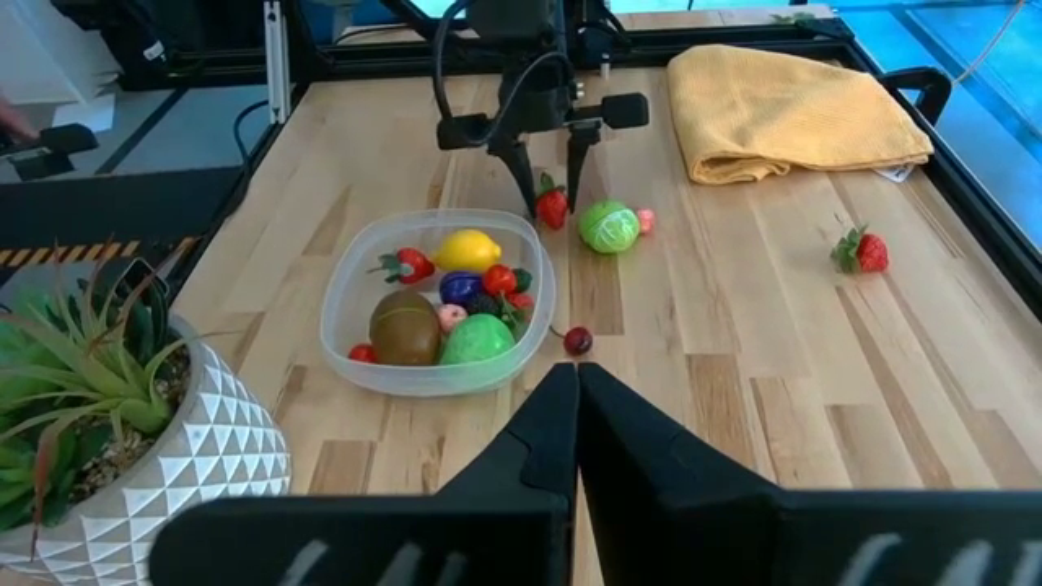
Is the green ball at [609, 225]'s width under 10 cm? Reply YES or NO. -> YES
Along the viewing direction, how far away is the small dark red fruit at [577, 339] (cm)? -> 40.2
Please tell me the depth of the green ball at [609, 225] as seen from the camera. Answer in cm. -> 45.1
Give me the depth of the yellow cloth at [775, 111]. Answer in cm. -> 54.9
